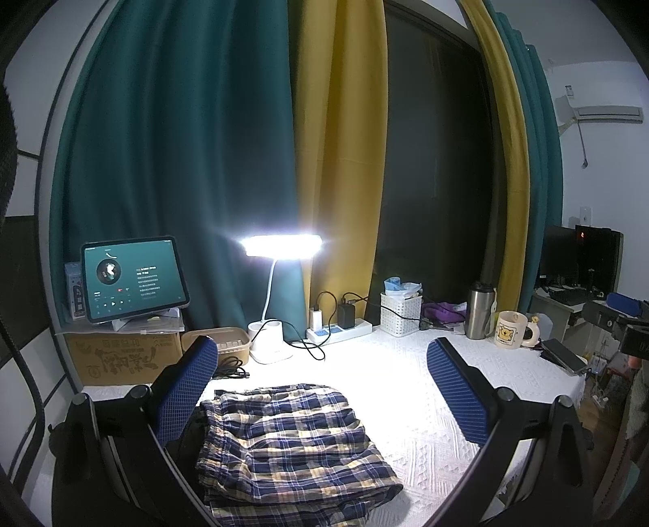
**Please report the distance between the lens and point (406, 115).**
~77.8 cm

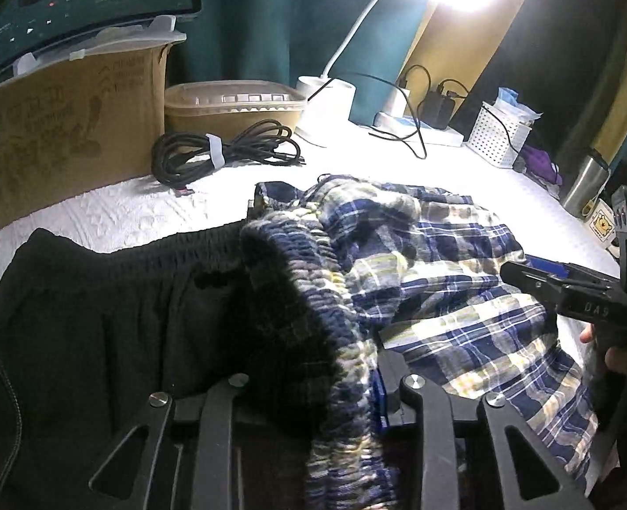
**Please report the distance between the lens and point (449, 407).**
~6.2 cm

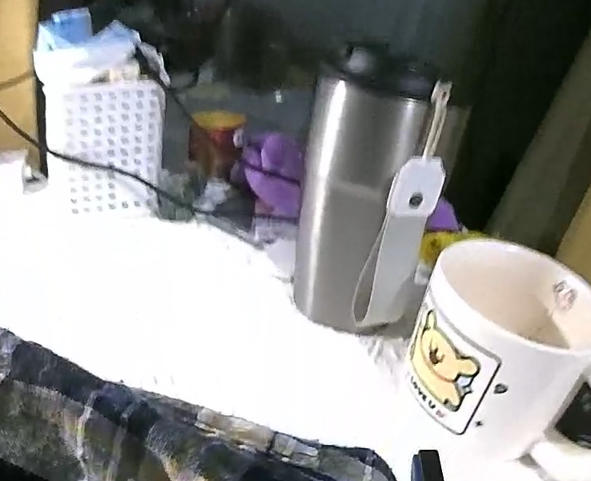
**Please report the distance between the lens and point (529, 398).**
~20.2 cm

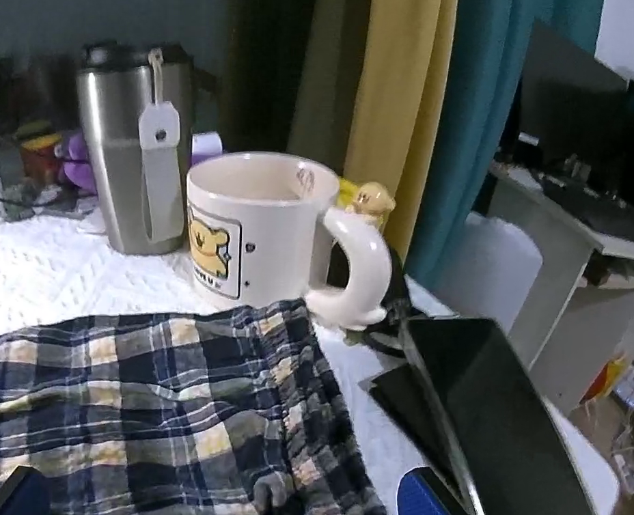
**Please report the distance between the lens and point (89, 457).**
~14.9 cm

